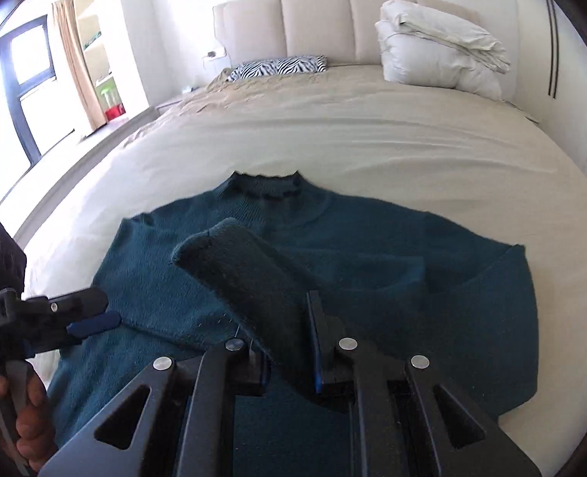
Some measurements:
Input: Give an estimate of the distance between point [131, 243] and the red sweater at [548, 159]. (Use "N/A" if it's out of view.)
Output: N/A
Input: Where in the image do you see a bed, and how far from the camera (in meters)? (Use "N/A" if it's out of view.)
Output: [335, 144], 0.406 m
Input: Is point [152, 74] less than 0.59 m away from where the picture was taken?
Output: No
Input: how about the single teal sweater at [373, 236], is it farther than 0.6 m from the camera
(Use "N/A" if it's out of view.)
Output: No
